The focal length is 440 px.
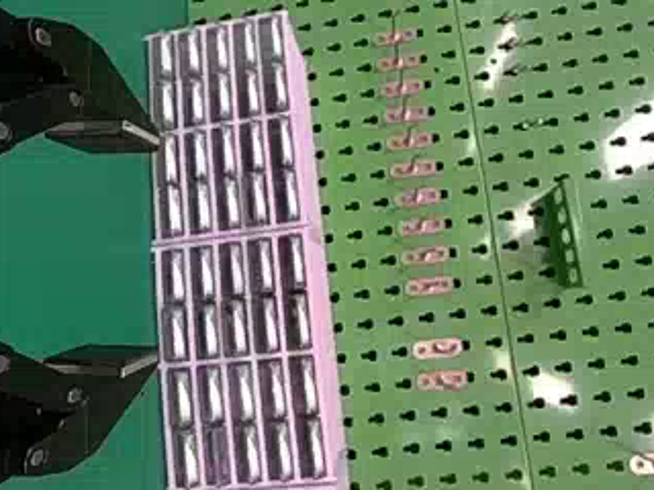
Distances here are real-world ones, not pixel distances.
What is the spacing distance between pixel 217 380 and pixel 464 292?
39.8 centimetres

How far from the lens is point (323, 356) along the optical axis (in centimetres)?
61.1

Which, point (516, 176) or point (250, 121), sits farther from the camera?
point (516, 176)

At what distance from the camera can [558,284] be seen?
26.75 inches

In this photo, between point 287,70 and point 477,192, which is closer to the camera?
point 287,70

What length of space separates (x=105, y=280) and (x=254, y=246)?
7.31 inches

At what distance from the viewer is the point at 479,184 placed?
28.52 inches

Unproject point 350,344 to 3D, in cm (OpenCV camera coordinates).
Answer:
(3.9, 16.2, 72.1)

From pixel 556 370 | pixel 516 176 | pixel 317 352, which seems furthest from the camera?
pixel 516 176

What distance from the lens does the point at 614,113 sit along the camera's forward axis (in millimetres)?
713

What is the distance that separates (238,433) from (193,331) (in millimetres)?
146

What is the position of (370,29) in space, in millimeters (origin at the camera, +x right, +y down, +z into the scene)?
(80, -390, 796)

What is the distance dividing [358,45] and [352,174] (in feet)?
0.79

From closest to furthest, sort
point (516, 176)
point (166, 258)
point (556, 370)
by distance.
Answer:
1. point (166, 258)
2. point (556, 370)
3. point (516, 176)

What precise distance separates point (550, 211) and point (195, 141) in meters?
0.55

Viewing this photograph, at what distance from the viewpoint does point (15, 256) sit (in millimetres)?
405

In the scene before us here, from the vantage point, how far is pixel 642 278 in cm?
66.2

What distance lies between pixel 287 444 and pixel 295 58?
0.57m

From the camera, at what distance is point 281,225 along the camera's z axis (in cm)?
60.3

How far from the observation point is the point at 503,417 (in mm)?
666

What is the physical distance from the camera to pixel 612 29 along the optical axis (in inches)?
28.61

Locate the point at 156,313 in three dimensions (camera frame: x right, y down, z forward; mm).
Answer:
(-235, 95, 618)

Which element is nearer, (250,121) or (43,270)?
(43,270)
